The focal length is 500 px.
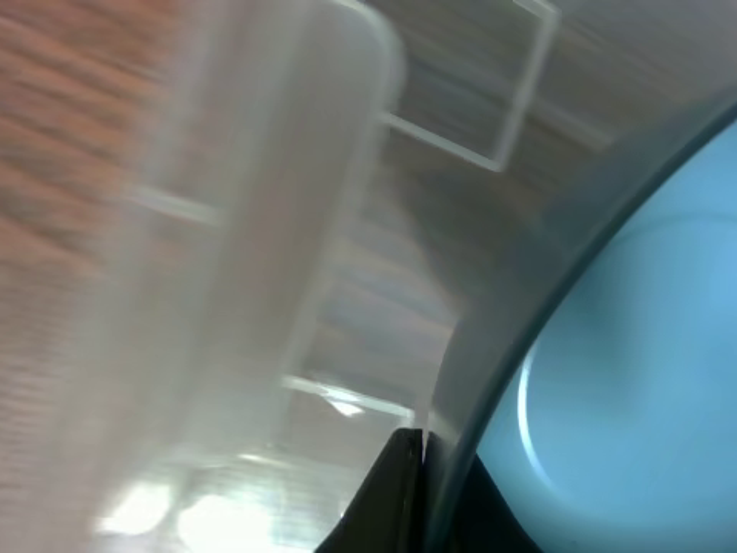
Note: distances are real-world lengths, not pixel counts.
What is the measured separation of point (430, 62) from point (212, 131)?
8.8 cm

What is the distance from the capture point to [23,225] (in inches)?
6.88

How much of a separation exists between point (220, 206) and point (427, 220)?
79 mm

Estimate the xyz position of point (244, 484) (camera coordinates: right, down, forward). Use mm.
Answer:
(-48, 81, 199)

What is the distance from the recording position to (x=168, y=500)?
194 millimetres

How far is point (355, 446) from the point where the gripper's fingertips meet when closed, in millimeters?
117

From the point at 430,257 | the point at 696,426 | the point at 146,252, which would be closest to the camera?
the point at 696,426

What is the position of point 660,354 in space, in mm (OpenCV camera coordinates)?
(89, 24, 144)

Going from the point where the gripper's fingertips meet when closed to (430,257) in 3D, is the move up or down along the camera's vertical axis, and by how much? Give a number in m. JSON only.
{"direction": "up", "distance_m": 0.042}

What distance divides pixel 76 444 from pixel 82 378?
0.079 feet

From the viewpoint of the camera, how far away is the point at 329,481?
205mm

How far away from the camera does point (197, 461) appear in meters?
0.19

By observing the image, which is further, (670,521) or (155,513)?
(155,513)

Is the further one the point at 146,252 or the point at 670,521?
the point at 146,252

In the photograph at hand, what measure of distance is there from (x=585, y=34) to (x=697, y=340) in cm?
14.2

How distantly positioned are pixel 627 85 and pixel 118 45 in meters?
0.21

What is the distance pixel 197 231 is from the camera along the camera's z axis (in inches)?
7.33

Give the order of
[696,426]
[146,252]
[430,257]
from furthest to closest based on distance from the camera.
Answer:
[430,257]
[146,252]
[696,426]

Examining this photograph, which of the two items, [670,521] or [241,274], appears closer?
[670,521]

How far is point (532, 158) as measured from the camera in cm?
20.9

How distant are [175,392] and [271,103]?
112 mm

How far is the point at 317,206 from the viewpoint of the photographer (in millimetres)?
194

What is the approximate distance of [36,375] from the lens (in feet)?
0.59

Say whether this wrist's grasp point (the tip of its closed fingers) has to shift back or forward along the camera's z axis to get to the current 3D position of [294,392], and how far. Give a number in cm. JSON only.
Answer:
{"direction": "forward", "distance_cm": 10.4}

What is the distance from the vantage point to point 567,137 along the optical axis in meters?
0.21

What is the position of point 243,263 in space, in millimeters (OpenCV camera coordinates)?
(-46, -5, 191)

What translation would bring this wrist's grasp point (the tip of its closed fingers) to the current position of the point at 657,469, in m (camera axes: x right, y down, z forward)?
(0.082, 0.026, 0.051)
